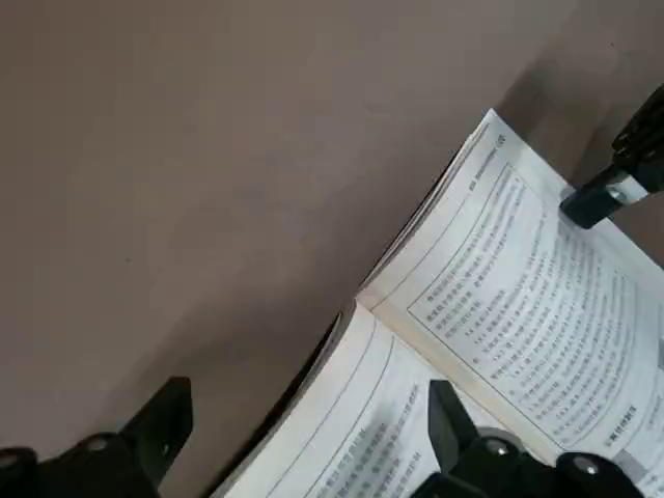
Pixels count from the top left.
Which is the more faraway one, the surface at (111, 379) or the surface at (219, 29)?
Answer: The surface at (219, 29).
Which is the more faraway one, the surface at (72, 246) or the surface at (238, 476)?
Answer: The surface at (72, 246).
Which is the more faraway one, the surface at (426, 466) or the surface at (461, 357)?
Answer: The surface at (461, 357).
